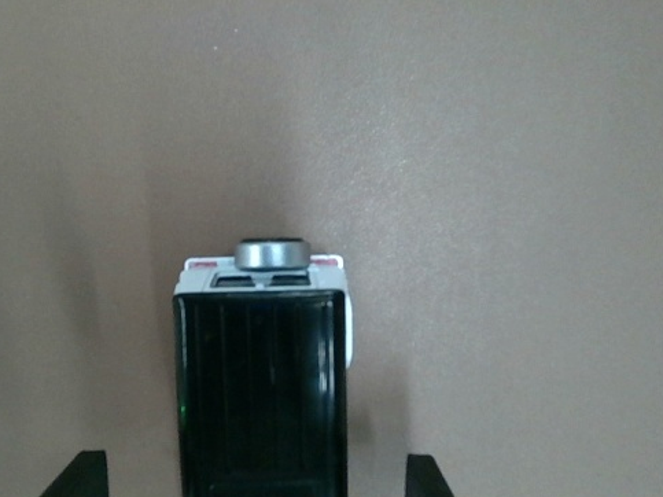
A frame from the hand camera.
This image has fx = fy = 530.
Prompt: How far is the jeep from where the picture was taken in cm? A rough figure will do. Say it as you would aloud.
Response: thirteen centimetres

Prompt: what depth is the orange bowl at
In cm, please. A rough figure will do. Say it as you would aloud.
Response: orange bowl not visible

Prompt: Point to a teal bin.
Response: no teal bin in this image

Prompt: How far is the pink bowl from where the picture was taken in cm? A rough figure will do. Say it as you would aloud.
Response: no pink bowl in view

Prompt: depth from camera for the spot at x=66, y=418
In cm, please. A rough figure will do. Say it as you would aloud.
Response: seventeen centimetres

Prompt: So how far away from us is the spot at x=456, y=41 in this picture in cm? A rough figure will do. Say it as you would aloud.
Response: eighteen centimetres

